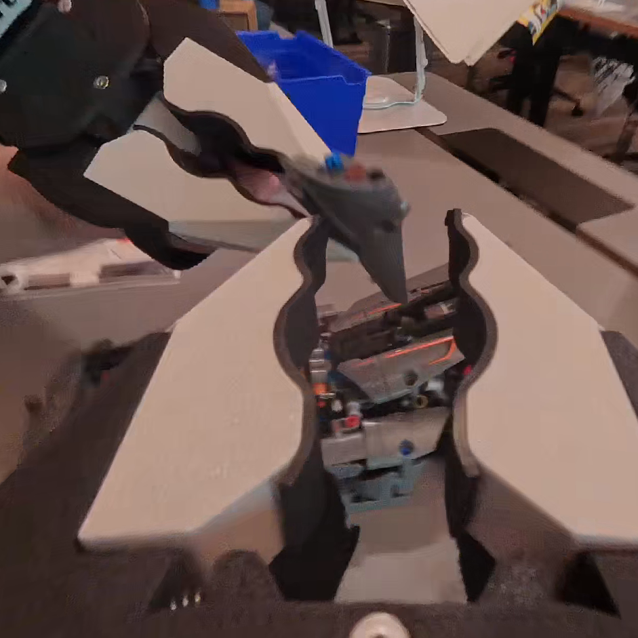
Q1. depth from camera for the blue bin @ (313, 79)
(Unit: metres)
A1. 0.547 m

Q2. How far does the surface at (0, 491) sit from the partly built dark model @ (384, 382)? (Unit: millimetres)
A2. 219 mm

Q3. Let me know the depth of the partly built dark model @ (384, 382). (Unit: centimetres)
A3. 28.1 cm

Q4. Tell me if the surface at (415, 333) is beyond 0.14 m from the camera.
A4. yep

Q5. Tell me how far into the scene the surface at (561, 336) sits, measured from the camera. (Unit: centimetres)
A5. 8.8 cm

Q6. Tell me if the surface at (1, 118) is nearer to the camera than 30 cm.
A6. yep

